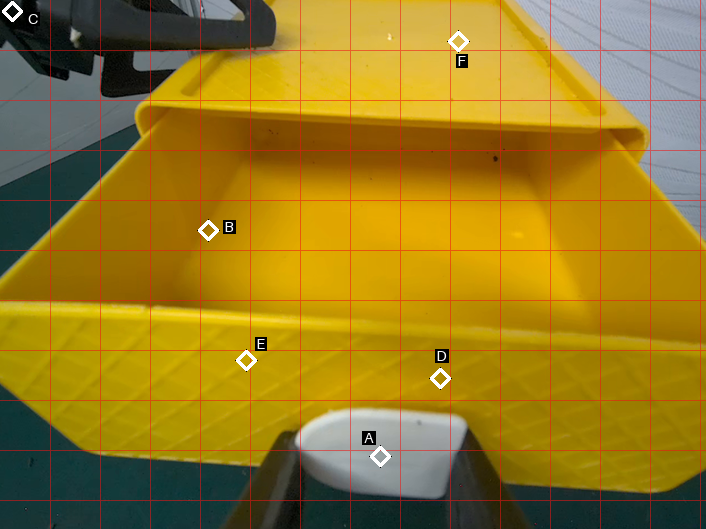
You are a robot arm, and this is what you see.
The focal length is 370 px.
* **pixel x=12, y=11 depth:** 15 centimeters
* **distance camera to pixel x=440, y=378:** 8 centimeters
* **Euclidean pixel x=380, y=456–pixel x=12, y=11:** 21 centimeters
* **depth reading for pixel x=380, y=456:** 8 centimeters
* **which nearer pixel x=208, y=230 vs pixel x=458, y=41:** pixel x=208, y=230
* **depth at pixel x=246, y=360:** 8 centimeters
